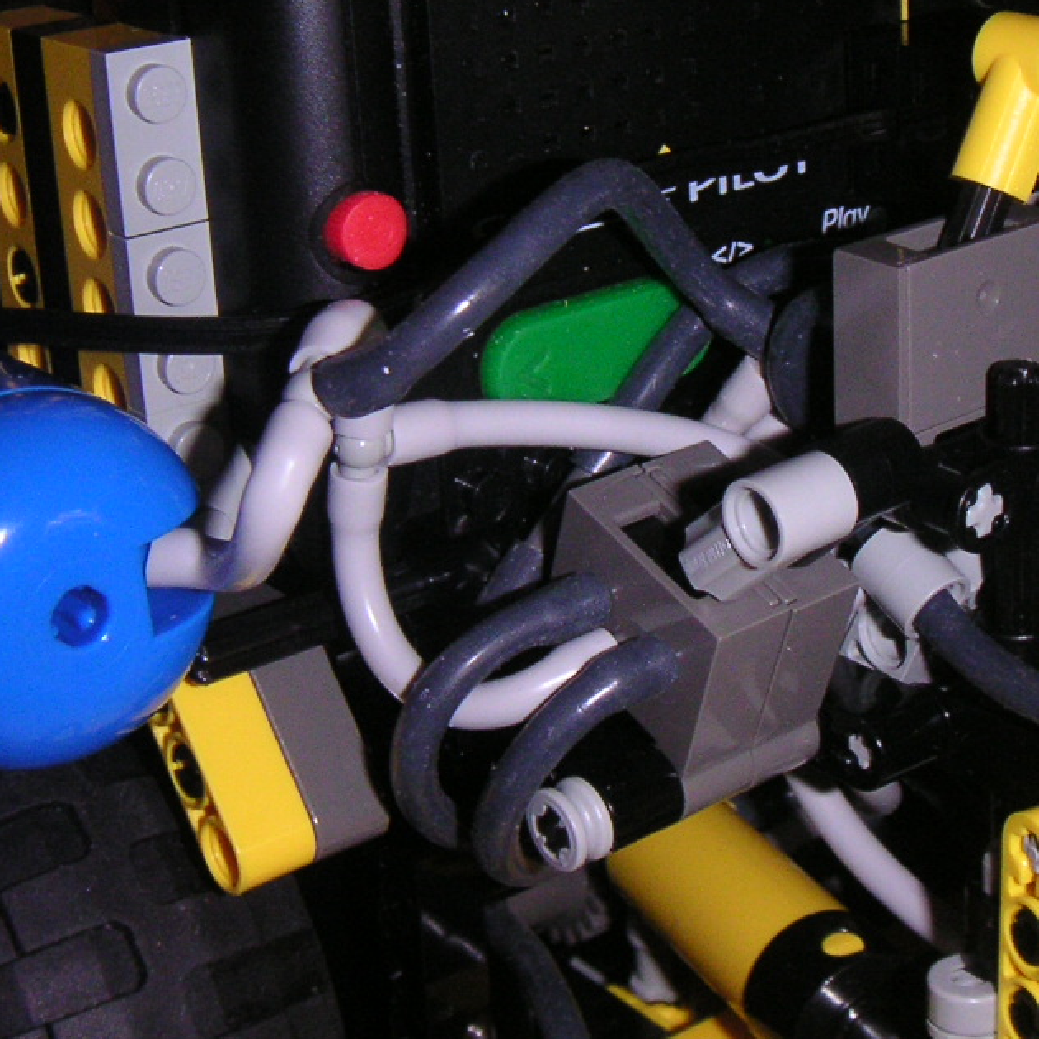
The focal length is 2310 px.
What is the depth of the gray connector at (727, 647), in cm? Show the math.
Edge pixels: (641, 463), (806, 760)
True span ≈ 3.1 cm
Span in pixels = √((806 − 641)² + (760 − 463)²) = 340 px
Depth = focal length × true span ÷ span in pixels = 2310 × 3.1 ÷ 340 = 21.1 cm
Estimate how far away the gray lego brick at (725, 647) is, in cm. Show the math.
Edge pixels: (640, 463), (805, 760)
True span ≈ 3.1 cm
Span in pixels = √((805 − 640)² + (760 − 463)²) = 340 px
Depth = focal length × true span ÷ span in pixels = 2310 × 3.1 ÷ 340 = 21.1 cm
